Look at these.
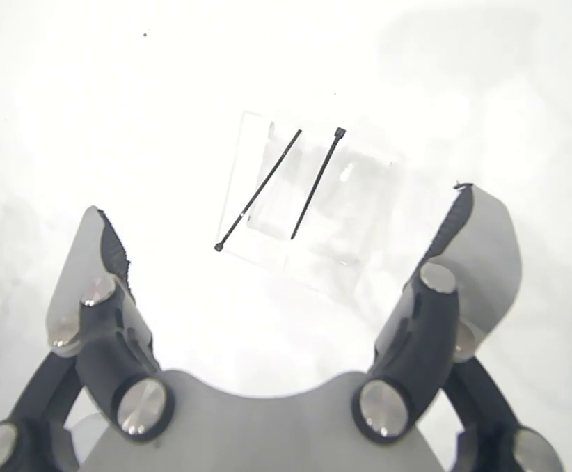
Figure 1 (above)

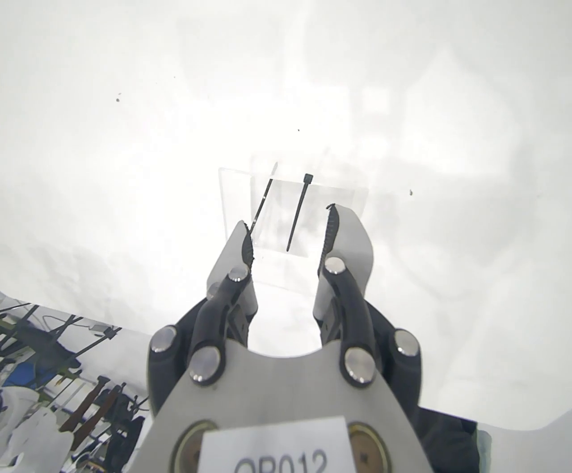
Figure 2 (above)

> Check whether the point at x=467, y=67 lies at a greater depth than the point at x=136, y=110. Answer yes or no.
No
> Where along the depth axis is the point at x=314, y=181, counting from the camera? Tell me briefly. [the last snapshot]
Close to 15.8cm.
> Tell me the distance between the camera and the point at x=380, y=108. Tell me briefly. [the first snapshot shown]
18.1cm.
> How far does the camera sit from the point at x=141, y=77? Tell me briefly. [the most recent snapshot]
About 15.1cm from the camera.
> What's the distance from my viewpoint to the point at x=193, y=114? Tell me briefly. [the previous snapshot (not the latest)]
Around 23.2cm.
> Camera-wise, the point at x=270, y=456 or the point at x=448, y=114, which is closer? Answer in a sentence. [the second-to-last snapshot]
The point at x=270, y=456 is closest.
